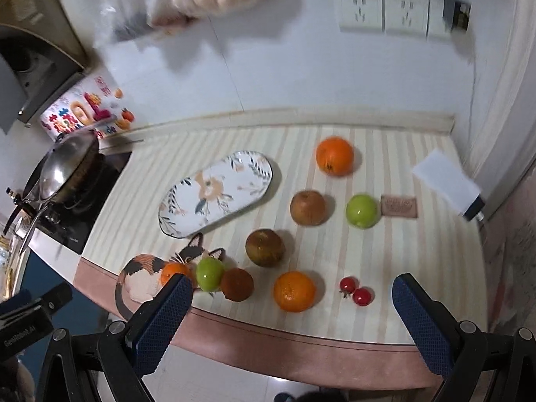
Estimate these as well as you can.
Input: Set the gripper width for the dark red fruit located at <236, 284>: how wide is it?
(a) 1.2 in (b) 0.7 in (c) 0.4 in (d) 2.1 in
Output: (d)
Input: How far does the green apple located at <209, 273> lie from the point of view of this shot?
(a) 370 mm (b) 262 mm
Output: (a)
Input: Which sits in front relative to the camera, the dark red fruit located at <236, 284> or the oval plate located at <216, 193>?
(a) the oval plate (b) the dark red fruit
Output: (b)
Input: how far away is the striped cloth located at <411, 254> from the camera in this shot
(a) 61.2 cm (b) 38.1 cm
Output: (b)
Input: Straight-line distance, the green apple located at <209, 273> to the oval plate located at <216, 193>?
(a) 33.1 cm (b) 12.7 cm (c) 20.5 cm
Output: (c)
